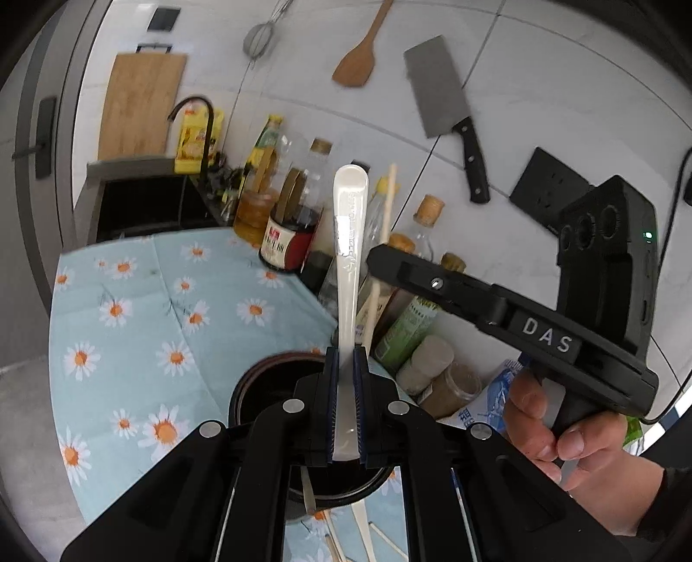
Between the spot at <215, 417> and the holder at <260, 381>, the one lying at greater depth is the spot at <215, 417>.
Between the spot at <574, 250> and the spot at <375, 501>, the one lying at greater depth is the spot at <375, 501>.
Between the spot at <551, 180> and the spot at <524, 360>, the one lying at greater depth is the spot at <551, 180>.
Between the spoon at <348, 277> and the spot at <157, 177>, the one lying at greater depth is the spot at <157, 177>.
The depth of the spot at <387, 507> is 9.2 inches.
